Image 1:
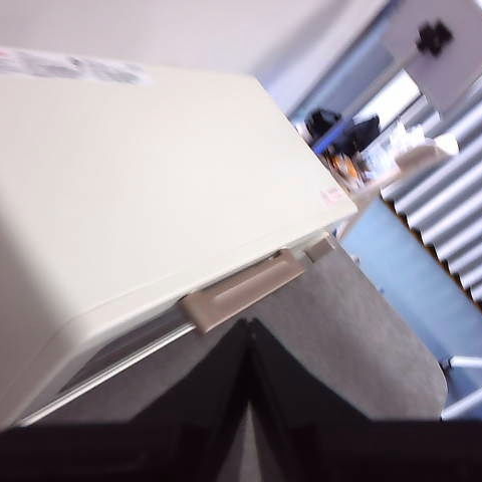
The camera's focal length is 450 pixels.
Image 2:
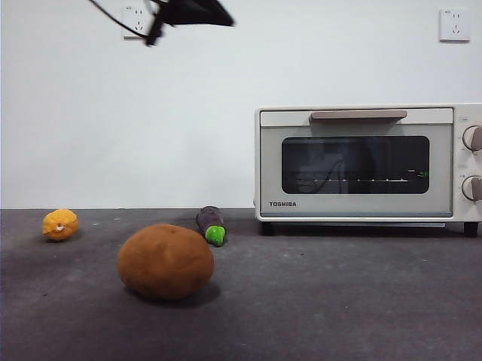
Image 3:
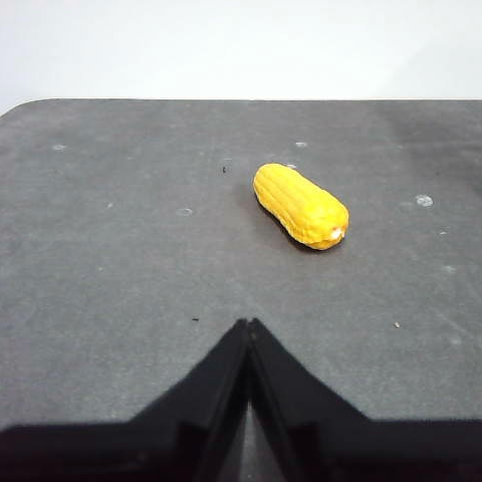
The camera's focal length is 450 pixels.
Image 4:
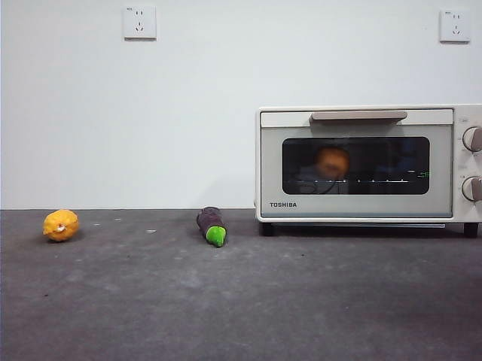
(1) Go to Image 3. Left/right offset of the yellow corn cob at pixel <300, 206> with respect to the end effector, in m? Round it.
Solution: It comes to 0.04 m right.
